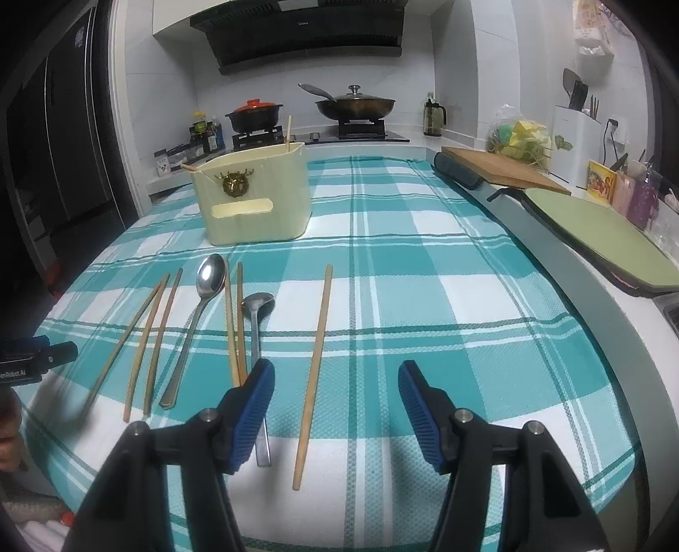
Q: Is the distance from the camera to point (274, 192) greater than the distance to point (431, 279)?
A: yes
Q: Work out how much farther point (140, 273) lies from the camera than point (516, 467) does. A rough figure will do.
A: 28 cm
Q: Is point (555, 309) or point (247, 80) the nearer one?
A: point (555, 309)
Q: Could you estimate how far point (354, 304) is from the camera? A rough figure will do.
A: 25 cm
